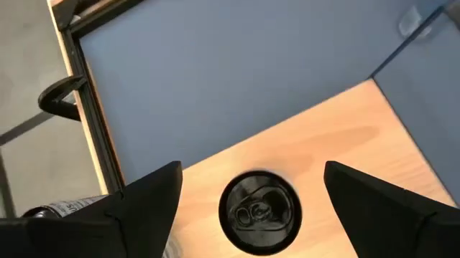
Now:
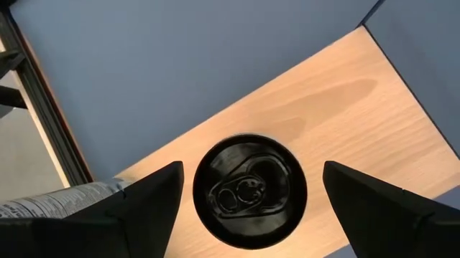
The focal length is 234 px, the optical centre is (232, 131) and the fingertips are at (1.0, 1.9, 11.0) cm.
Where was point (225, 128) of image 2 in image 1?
[242, 158]
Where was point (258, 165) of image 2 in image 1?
[268, 193]
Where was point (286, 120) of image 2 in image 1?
[296, 155]
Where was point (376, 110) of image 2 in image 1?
[379, 153]
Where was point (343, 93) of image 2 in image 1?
[349, 136]
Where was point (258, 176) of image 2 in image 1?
[267, 201]
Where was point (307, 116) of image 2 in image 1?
[314, 153]
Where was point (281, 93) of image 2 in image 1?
[293, 131]
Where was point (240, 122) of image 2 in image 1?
[255, 153]
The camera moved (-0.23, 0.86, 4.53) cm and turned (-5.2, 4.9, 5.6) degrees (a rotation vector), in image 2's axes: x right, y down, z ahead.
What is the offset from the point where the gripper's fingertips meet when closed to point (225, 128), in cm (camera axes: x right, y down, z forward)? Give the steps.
Match in image 1: (242, 158)
Lens distortion: small
With the camera's turn undone = (242, 158) rotated by (5.2, -4.9, -5.6) degrees = (224, 137)
Disparity in y = 137 - 128 = 9 px, too small to triangulate
Estimated depth: about 27.2 cm
Right of the camera = (x - centre x) * depth / focal length = (225 - 232) * 27.2 / 234 = -0.8 cm
Down from the camera = (y - centre y) * depth / focal length = (128 - 131) * 27.2 / 234 = -0.3 cm
From the fingertips = (right, down, depth) - fingertips = (-0.8, -0.3, 27.2) - (1.0, 1.9, 11.0) = (-1.8, -2.2, 16.2) cm
If I closed now, would that point be between the fingertips? no
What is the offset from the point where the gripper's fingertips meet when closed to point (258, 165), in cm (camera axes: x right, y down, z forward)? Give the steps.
Match in image 1: (268, 193)
Lens distortion: small
With the camera's turn undone = (268, 193) rotated by (5.2, -4.9, -5.6) degrees = (252, 168)
Disparity in x = 252 - 258 = -6 px, too small to triangulate
Estimated depth: about 12.0 cm
Right of the camera = (x - centre x) * depth / focal length = (258 - 232) * 12.0 / 234 = 1.3 cm
Down from the camera = (y - centre y) * depth / focal length = (165 - 131) * 12.0 / 234 = 1.7 cm
From the fingertips = (right, down, depth) - fingertips = (1.3, 1.7, 12.0) - (1.0, 1.9, 11.0) = (0.3, -0.2, 1.0) cm
If I closed now, would that point be between the fingertips? maybe
